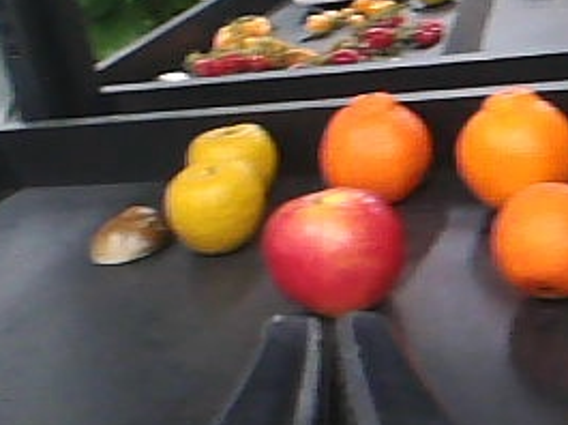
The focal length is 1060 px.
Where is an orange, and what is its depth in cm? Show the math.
Position in the image: (554, 239)
Endpoints: (551, 183), (551, 299)
Size in pixels = 299 - 183 = 116 px
Real size ~ 7.6 cm
Distance from the camera = focal length * real size / size in pixels = 1060 * 7.6 / 116 = 69.4 cm
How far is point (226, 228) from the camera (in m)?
0.877
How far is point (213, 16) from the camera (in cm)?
159.2
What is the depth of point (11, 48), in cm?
115.2
